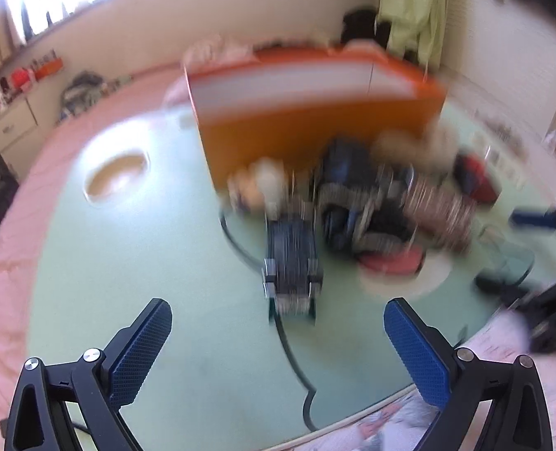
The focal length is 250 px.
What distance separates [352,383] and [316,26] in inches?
60.07

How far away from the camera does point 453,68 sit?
72.6 centimetres

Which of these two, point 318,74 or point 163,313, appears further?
point 318,74

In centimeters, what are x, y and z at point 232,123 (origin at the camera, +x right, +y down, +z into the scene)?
(-2.8, -6.3, 14.7)

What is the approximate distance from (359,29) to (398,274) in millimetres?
1341

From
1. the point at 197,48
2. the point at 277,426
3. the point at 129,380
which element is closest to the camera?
the point at 129,380

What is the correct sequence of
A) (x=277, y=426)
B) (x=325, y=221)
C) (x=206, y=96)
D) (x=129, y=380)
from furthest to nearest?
1. (x=206, y=96)
2. (x=325, y=221)
3. (x=277, y=426)
4. (x=129, y=380)

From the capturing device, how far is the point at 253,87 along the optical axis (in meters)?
0.249

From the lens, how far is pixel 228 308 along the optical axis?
5.31 inches

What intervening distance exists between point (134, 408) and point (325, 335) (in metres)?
0.115

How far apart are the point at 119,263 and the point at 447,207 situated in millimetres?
233

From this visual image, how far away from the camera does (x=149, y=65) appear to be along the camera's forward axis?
1028mm

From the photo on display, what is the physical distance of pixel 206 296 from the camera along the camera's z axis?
0.139m

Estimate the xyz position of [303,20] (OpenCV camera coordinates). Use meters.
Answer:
(0.140, -1.103, 1.035)

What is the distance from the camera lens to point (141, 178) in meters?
0.205

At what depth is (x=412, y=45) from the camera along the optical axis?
0.747 metres

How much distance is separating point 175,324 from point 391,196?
15.5 centimetres

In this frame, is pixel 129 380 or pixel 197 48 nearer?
pixel 129 380

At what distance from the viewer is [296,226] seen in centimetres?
13.9

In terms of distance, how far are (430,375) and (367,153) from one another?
136 millimetres

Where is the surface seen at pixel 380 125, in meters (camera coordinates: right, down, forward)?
(0.087, -0.086, 0.192)

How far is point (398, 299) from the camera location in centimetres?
9.8

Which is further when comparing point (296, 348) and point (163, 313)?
point (296, 348)
